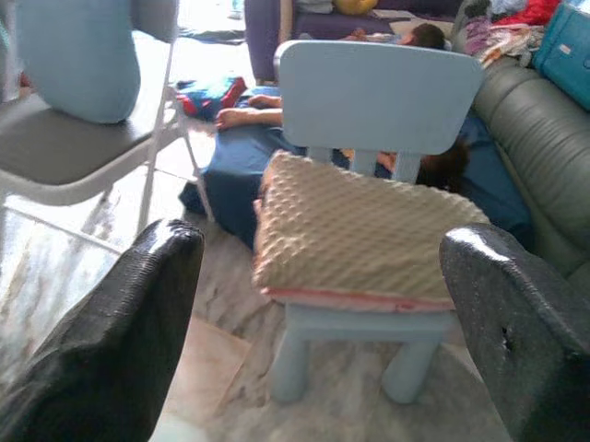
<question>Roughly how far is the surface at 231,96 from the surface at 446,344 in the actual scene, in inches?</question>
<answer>46.5 inches</answer>
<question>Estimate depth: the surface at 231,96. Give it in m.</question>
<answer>1.508 metres</answer>
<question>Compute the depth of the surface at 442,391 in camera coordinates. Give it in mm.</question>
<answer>845 millimetres</answer>
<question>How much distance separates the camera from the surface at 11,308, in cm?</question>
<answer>87.8 centimetres</answer>
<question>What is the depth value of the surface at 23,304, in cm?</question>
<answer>88.6 centimetres</answer>
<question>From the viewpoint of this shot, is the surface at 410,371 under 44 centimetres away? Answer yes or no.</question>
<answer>No</answer>
